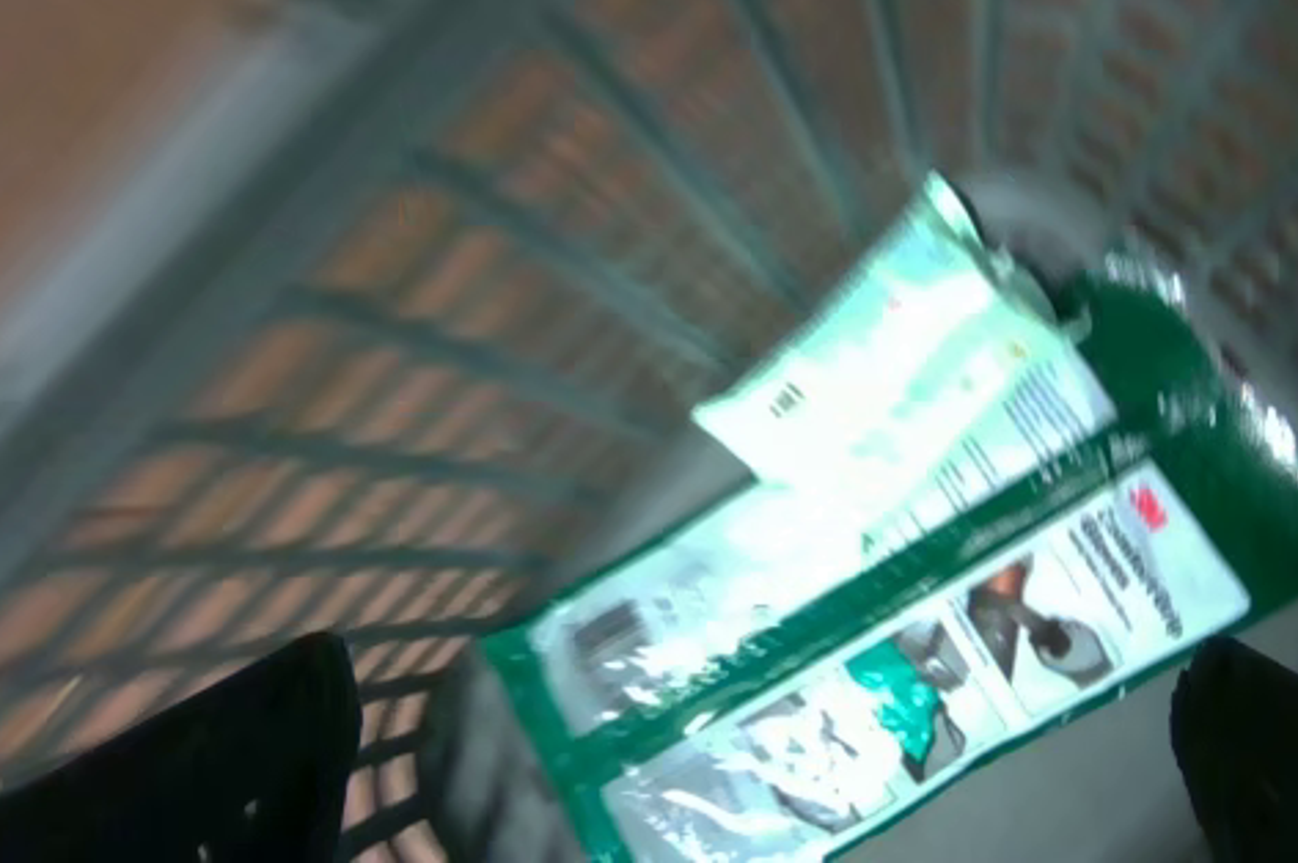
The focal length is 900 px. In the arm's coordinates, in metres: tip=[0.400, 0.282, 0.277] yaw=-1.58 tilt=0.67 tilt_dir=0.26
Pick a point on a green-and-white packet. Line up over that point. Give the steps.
Green-and-white packet: pixel (911, 526)
Going straight down, the gripper lands at: (889, 578)
Gap right in the picture ≈ 0.009 m
Gap up in the picture ≈ 0.019 m
Picture right, in the arm's axes = (cos(yaw), sin(yaw)) = (cos(-1.58), sin(-1.58)) = (-0.009, -1.000)
Picture up, in the arm's axes = (-sin(yaw), cos(yaw)) = (1.000, -0.009)
Move = gap right × picture right + gap up × picture up = 0.009 × (-0.009, -1.000) + 0.019 × (1.000, -0.009) = (0.019, -0.009) m
Target = tip + move = (0.400, 0.282) + (0.019, -0.009) = (0.419, 0.273) m
Distance to move = √(0.019² + (-0.009)²) = 0.021 m
Lined up to begin with (within 0.02 m)? 0.021 ≥ 0.02, so no
